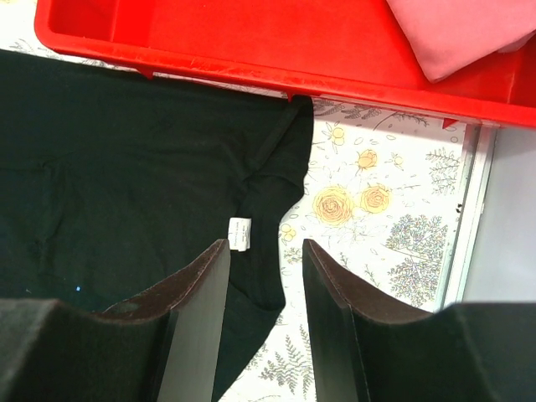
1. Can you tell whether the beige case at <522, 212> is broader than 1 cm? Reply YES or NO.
No beige case visible
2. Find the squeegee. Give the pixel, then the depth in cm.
Squeegee not found
